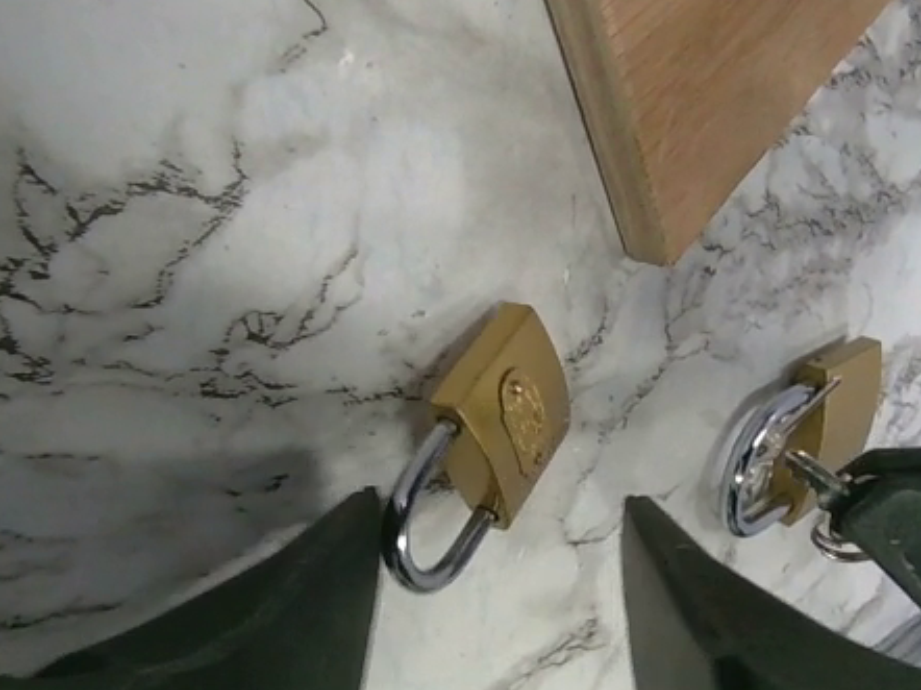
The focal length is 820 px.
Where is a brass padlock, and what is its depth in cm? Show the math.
Location: (501, 403)
Edge pixels: (398, 579), (547, 336)
Apparent span = √((547 − 398)² + (579 − 336)²) = 285 px
True span ≈ 5.7 cm
Distance = focal length × true span / apparent span = 820 × 5.7 / 285 = 16.4 cm
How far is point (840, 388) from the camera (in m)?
0.299
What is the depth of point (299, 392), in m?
0.141
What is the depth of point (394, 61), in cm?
13.3
